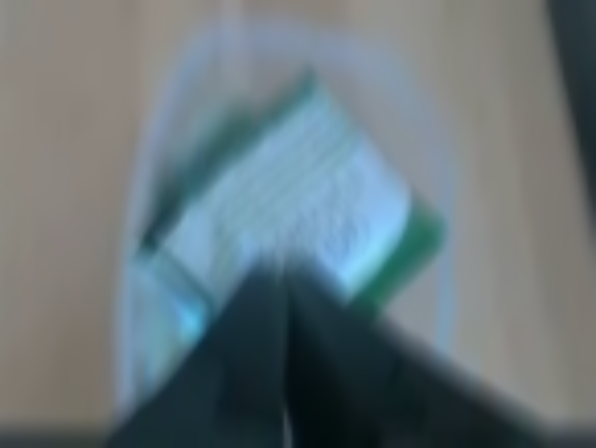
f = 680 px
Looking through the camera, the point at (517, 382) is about 27.5 centimetres away.
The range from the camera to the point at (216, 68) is 25.6 centimetres.
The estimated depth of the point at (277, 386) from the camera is 6.8 centimetres.
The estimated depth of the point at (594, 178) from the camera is 30.9 centimetres.
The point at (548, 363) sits 28.2 centimetres from the camera.
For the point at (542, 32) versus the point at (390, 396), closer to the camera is the point at (390, 396).
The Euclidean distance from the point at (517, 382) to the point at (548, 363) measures 1.7 centimetres.
